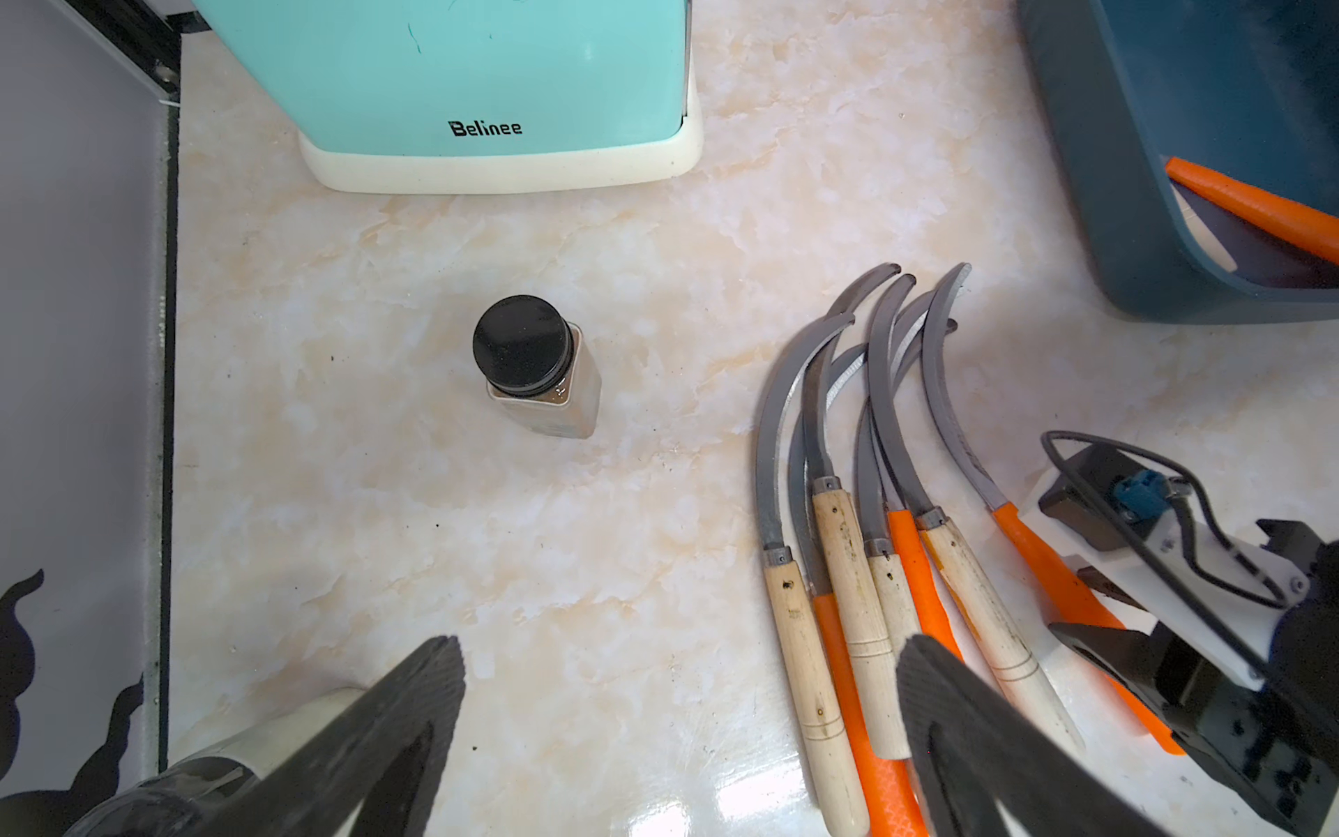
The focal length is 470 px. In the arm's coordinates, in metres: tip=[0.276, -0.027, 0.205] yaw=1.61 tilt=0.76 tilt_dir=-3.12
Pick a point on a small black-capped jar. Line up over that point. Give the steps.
Small black-capped jar: at (535, 363)
Going straight down, the gripper lands at: (670, 591)
Gap right in the image ≈ -0.059 m
Gap up in the image ≈ 0.095 m
Image right, in the arm's axes = (cos(yaw), sin(yaw)) = (cos(1.61), sin(1.61)) = (-0.039, 0.999)
Image up, in the arm's axes = (-sin(yaw), cos(yaw)) = (-0.999, -0.039)
Move = gap right * image right + gap up * image up = -0.059 * (-0.039, 0.999) + 0.095 * (-0.999, -0.039) = (-0.093, -0.063) m
New position = tip + move = (0.276, -0.027) + (-0.093, -0.063) = (0.183, -0.090) m
Distance to move = sqrt((-0.093)^2 + (-0.063)^2) = 0.112 m
Already lined up (within 0.02 m)? 0.112 >= 0.02, so no
